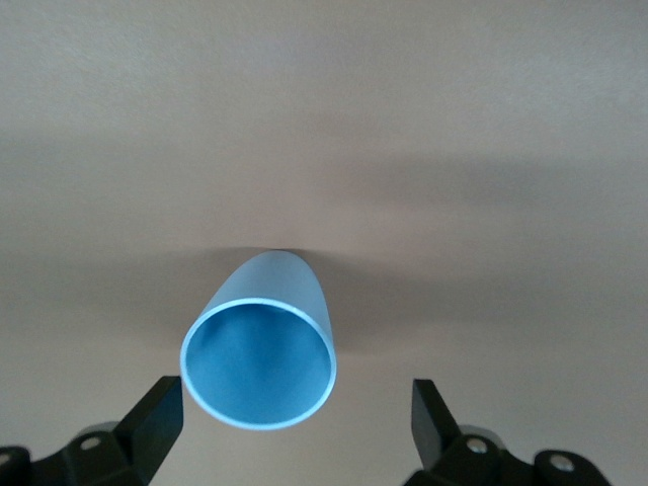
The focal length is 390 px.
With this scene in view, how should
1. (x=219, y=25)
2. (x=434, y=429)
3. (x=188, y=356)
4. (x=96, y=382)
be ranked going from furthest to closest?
(x=96, y=382)
(x=219, y=25)
(x=188, y=356)
(x=434, y=429)

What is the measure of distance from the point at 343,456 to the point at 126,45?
359 mm

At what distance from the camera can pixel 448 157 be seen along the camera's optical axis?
0.872ft

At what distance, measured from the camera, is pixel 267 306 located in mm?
303

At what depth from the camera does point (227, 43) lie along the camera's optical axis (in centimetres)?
24.0

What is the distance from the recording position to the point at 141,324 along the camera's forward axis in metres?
0.301

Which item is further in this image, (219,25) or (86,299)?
(86,299)

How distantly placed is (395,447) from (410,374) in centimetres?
7.8

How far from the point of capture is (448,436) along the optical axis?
113 millimetres

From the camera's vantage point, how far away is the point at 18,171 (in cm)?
26.2

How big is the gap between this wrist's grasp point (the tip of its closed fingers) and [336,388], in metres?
0.172

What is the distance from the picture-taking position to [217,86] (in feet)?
0.814

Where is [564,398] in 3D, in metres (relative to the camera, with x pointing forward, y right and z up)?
(0.332, 0.204, -0.132)

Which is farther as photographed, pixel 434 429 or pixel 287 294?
pixel 287 294

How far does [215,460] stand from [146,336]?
0.439 ft

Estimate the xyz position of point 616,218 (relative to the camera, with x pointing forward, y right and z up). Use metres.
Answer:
(0.282, 0.210, 0.019)

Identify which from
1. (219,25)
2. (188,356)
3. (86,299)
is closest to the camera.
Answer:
(188,356)

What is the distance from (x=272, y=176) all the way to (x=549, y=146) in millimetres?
189

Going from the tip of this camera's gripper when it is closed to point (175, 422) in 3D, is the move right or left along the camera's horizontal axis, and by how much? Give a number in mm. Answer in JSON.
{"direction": "left", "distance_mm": 45}

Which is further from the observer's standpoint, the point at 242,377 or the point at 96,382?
the point at 96,382

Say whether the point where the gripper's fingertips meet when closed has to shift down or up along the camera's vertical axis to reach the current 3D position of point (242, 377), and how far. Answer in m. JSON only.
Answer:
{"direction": "down", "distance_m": 0.021}

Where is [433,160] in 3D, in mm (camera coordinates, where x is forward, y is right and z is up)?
(266, 73, 57)

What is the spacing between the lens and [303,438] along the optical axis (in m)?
0.341

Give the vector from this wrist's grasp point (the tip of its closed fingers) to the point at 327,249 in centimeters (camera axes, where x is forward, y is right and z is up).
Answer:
(12.1, 1.1, 5.6)

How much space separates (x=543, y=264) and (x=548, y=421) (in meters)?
0.151

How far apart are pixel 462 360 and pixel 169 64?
0.997 ft

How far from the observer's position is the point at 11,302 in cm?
29.3
